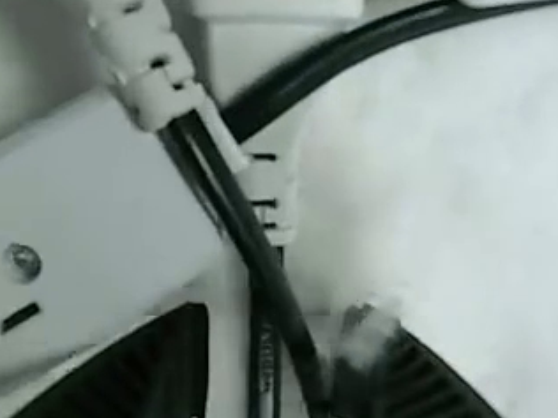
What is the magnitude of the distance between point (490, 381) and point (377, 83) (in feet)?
0.169

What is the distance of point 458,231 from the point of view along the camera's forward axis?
12.7 cm

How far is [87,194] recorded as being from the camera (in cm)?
10.3

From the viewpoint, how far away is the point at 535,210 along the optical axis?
0.127 metres

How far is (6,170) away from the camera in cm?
10.2

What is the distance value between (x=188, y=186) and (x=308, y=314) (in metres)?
0.035

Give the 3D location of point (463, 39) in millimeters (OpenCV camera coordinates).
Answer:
(27, -25, 121)

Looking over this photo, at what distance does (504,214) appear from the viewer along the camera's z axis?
126 millimetres

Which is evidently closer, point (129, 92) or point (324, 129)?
point (129, 92)

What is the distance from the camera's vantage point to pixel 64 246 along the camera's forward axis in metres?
0.104

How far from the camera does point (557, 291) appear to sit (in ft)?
0.424

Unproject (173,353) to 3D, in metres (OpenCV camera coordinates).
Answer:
(-0.015, 0.021, 0.116)

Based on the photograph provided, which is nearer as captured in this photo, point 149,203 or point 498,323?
point 149,203

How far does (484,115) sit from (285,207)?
3.3cm

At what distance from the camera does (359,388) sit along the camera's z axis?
11.8 cm

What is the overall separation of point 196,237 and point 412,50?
1.73 inches

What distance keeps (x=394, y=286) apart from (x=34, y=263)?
0.056m

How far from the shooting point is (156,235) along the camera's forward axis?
0.344ft

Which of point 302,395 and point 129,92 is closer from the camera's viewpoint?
point 129,92

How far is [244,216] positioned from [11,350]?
3.6 cm

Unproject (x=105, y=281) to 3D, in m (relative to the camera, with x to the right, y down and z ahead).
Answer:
(-0.023, 0.010, 0.105)
